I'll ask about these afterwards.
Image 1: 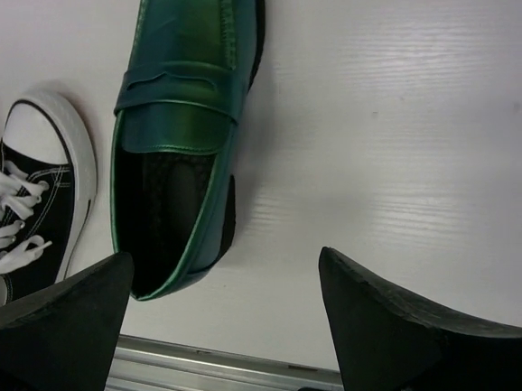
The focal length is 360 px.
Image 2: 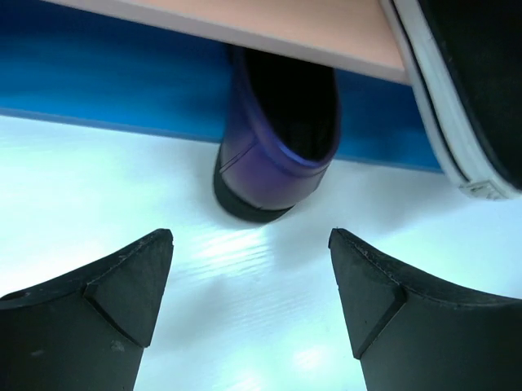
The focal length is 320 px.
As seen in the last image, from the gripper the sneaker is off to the right.
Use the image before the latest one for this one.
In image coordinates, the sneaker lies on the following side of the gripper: left.
